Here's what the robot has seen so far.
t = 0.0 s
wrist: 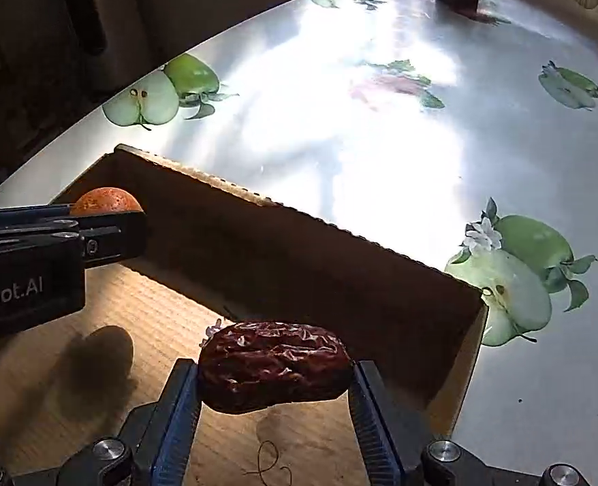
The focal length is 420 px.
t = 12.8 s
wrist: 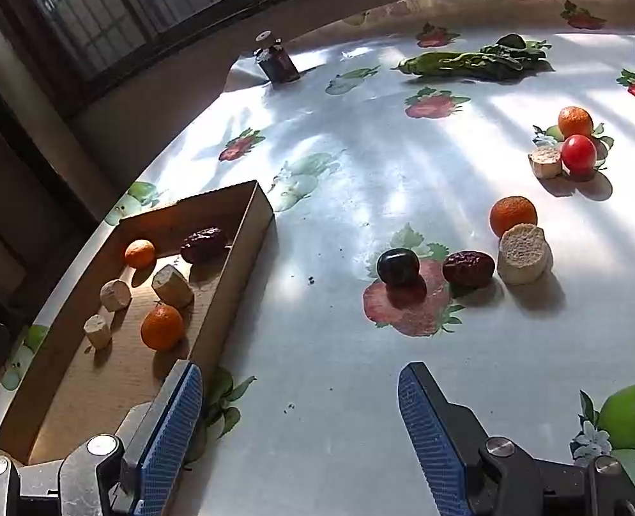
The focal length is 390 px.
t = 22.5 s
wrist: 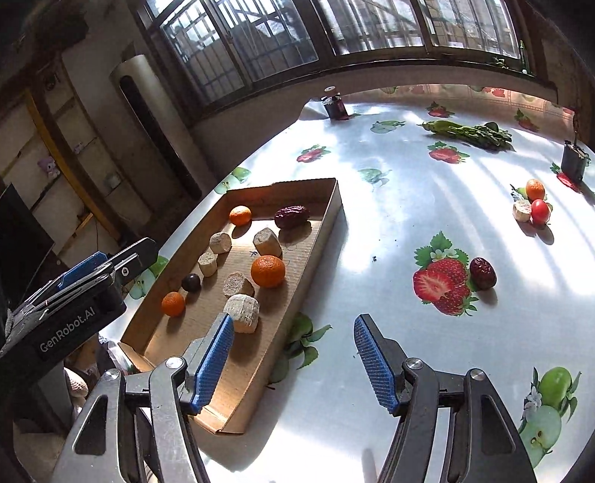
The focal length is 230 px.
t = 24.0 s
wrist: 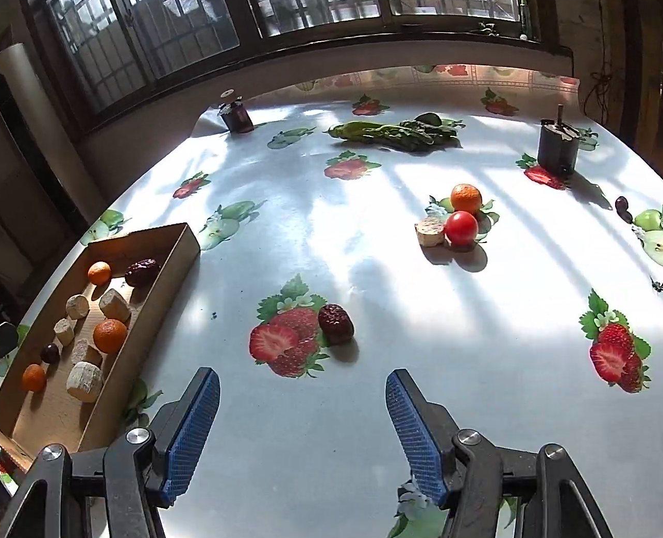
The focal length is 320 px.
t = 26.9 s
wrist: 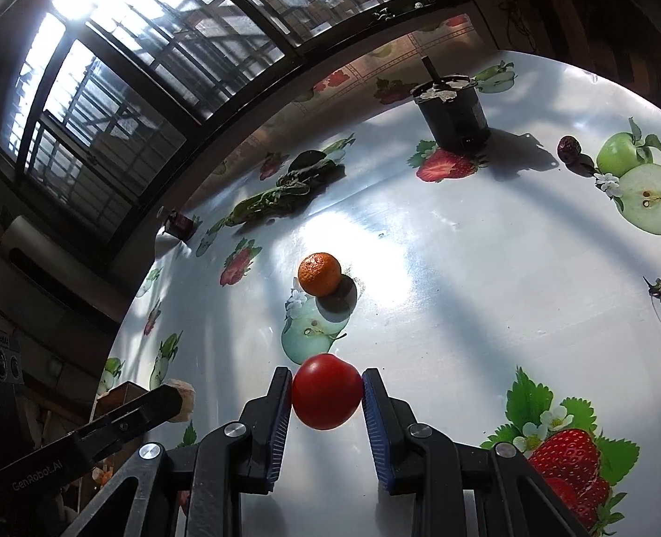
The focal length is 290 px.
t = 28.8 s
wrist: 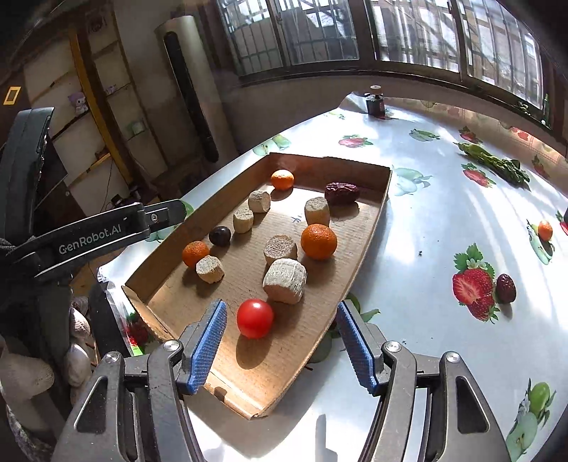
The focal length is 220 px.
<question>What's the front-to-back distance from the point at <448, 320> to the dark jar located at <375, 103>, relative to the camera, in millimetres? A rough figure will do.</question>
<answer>The dark jar located at <375, 103> is farther by 354 mm.</answer>
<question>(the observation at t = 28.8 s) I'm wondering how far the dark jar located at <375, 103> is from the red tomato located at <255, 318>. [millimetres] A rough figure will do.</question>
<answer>Straight line: 650 mm.</answer>
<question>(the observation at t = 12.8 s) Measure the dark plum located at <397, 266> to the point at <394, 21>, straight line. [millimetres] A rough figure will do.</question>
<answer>My estimate is 574 mm.</answer>
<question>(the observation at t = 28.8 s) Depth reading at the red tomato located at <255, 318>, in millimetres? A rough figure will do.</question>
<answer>Maybe 157 mm.</answer>
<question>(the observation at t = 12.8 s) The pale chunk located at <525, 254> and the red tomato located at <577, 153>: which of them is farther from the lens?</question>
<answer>I'd go with the red tomato.</answer>
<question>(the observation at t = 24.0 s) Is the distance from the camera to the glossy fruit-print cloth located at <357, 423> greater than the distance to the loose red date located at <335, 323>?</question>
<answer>Nope.</answer>
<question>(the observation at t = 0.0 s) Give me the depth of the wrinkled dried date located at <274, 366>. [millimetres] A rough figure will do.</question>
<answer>Approximately 109 mm.</answer>
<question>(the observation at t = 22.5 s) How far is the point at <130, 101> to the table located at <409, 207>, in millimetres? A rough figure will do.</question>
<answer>Close to 2036 mm.</answer>
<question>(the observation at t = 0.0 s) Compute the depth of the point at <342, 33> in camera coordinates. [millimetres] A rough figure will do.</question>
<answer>Around 368 mm.</answer>
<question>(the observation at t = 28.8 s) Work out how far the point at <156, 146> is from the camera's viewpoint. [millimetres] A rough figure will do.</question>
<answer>Around 1529 mm.</answer>
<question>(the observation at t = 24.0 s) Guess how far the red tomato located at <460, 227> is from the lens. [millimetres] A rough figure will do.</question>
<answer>It's roughly 253 mm from the lens.</answer>
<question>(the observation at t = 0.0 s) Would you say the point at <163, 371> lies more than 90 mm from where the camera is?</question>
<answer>Yep.</answer>
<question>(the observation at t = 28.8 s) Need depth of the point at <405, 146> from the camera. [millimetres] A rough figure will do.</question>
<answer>Estimated at 357 mm.</answer>
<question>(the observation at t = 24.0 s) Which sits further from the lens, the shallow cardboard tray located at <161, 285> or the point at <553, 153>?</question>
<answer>Looks like the point at <553, 153>.</answer>
